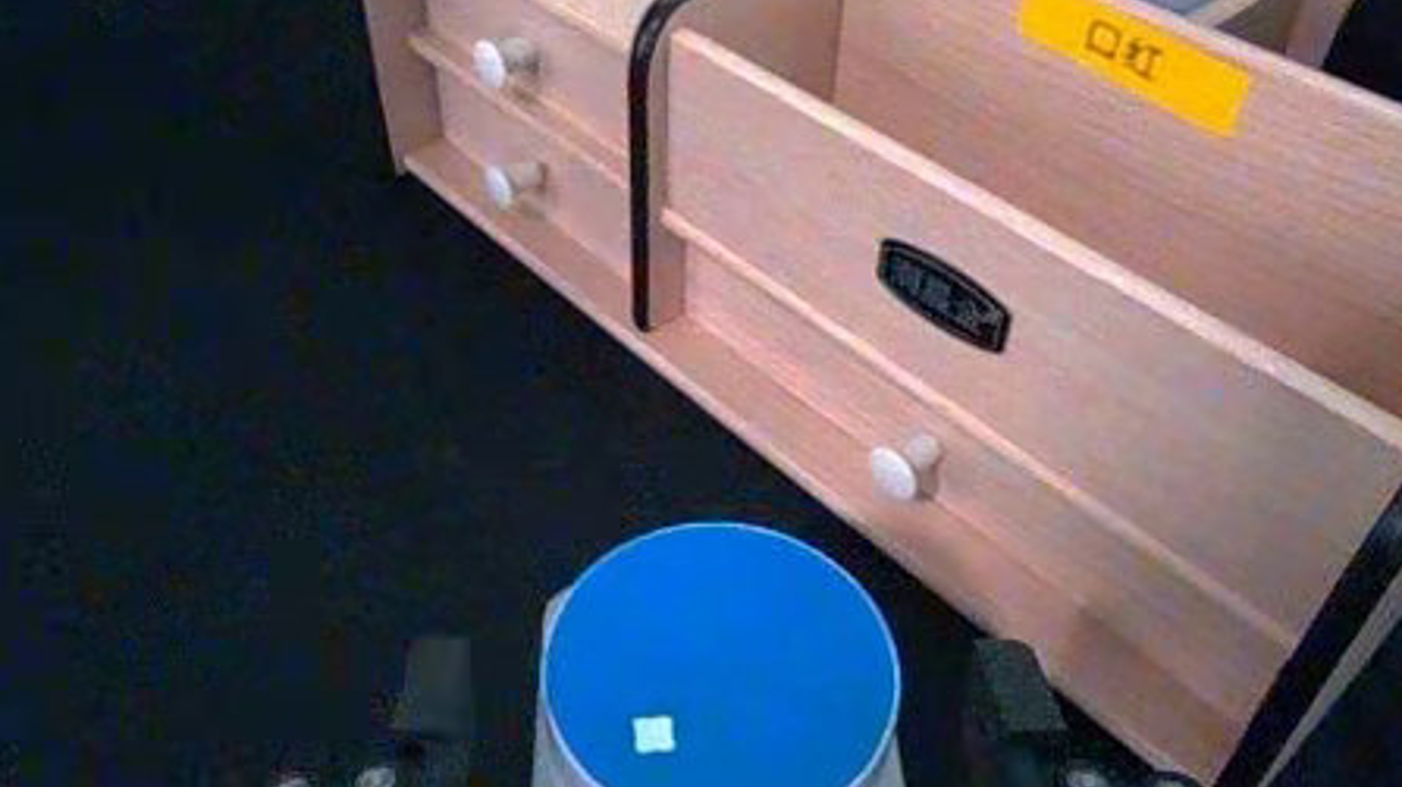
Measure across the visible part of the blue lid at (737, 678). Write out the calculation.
Real size ≈ 5.2 cm
Edge pixels: (547, 678), (898, 678)
Apparent size = 898 − 547 = 351 px
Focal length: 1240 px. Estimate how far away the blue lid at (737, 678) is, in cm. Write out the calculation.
Distance from the camera = focal length × real size / apparent size = 1240 × 5.2 / 351 = 18.4 cm
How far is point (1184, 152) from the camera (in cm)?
24.2
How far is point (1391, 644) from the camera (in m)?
0.25
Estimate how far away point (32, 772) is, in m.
0.23
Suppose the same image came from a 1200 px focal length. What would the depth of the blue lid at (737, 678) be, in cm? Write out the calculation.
Distance from the camera = focal length × real size / apparent size = 1200 × 5.2 / 351 = 17.8 cm
